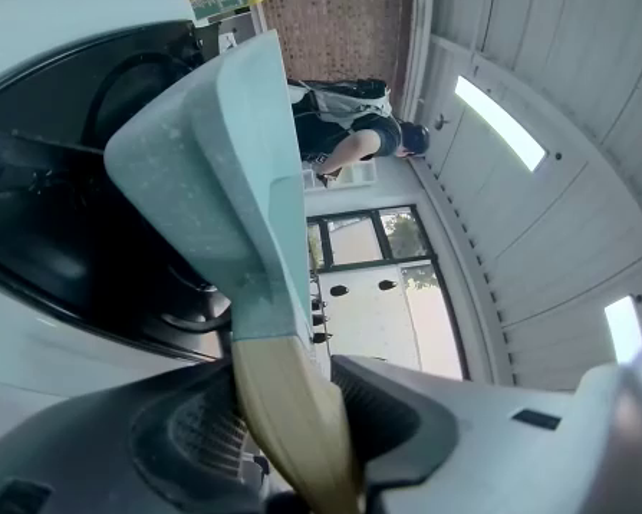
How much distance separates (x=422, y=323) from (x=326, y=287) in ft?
4.340

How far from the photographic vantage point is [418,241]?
122.07 inches

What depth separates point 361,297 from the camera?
2.804 meters

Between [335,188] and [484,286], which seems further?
[335,188]

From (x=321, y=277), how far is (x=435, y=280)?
1579 millimetres

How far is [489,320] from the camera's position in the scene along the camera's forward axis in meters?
2.179

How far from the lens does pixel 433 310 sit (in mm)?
2679

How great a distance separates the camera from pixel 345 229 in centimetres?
329.3

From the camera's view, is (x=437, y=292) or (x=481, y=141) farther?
(x=437, y=292)

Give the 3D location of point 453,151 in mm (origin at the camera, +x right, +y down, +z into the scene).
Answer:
(1846, -1419, 2613)

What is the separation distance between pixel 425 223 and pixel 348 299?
1652 mm

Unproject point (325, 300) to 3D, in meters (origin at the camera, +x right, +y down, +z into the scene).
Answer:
(0.061, 0.572, 2.806)

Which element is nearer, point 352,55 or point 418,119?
point 352,55

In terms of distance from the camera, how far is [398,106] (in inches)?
111.58

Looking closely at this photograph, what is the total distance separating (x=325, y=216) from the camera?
3391 millimetres

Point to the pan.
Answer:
[214, 157]

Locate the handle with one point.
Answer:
[280,386]

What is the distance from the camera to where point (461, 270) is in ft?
8.471

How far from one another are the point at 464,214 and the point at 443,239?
17.39 inches
